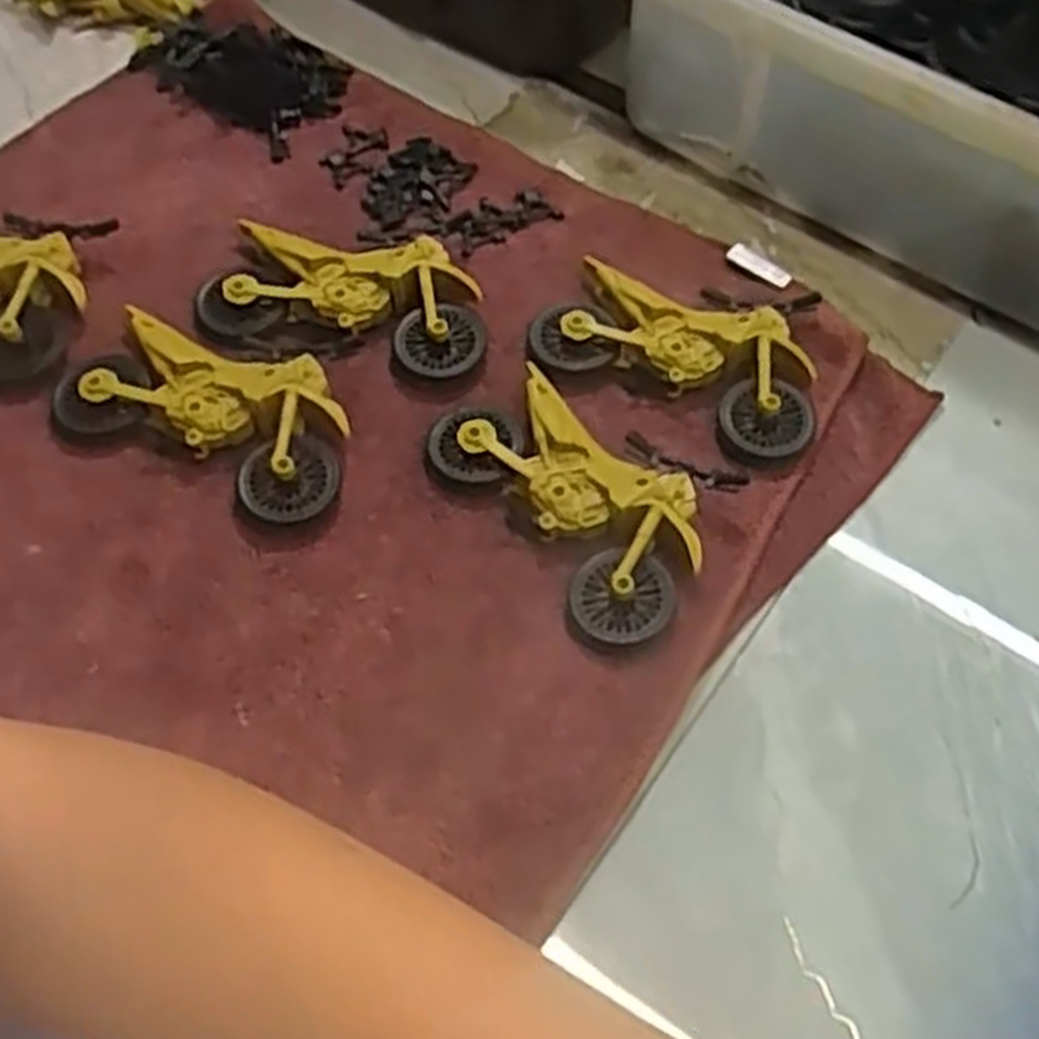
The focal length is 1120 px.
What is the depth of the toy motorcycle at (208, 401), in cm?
42.7
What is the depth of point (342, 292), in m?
0.448
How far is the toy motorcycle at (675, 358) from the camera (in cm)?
45.5
